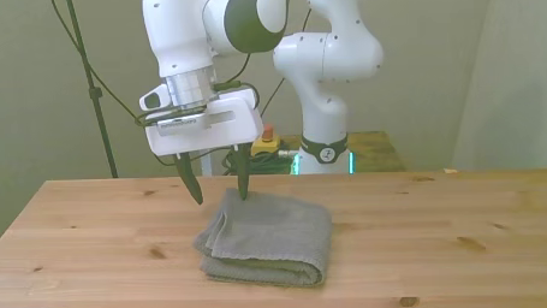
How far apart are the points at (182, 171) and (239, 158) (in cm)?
11.3
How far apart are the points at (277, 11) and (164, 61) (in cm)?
18.3
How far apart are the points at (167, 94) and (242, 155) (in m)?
0.153
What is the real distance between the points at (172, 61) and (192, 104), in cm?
6.9
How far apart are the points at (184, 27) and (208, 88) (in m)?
0.094
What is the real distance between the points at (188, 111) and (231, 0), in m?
0.174
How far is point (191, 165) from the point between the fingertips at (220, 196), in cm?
7.4
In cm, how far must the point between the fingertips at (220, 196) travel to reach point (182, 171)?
7.9
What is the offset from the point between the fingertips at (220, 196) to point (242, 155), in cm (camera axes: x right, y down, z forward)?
3.9, -6.6, -4.6
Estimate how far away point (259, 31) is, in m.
0.684
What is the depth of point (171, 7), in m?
0.681
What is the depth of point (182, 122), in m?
0.775
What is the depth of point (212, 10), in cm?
72.1
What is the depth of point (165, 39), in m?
0.694
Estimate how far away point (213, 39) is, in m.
0.736
